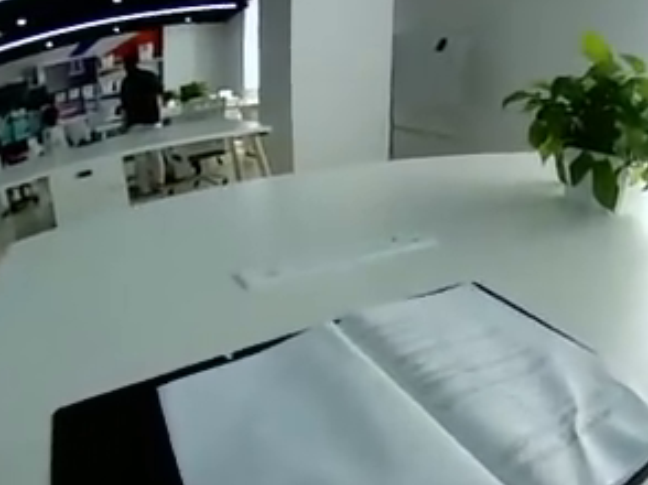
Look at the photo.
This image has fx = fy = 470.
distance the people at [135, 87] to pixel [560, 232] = 172 inches
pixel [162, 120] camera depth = 172 inches
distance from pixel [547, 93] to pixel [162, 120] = 165 inches
